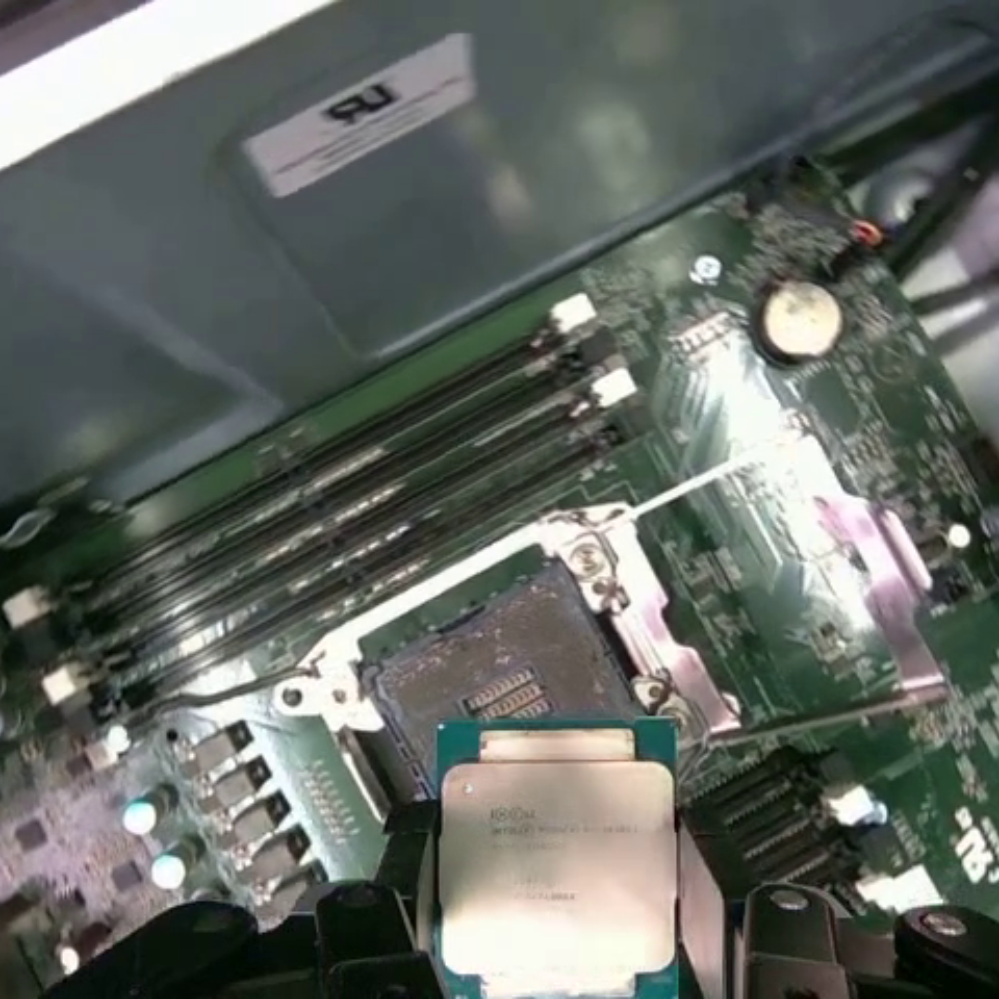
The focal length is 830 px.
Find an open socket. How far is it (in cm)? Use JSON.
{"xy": [494, 671], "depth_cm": 20.8}
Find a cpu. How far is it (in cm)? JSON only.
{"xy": [558, 841], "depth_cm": 14.9}
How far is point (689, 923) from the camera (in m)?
0.14
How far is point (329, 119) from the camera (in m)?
0.10
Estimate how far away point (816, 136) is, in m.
0.22
